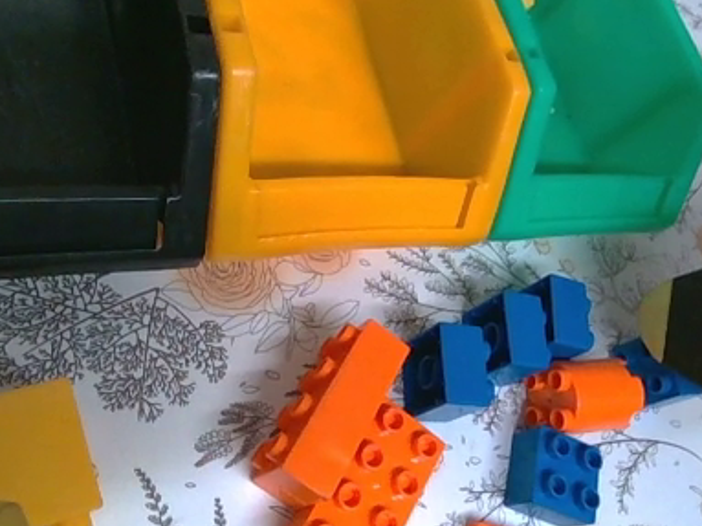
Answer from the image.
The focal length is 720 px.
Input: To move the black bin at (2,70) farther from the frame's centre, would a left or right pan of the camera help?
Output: Right.
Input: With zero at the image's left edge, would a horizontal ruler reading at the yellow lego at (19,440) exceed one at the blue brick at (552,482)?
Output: No.
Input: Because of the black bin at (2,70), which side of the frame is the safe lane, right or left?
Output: Right.
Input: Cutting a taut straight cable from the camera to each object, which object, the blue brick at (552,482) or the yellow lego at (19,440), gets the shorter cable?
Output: The yellow lego.
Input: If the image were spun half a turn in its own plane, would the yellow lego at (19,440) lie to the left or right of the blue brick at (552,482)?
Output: Right.
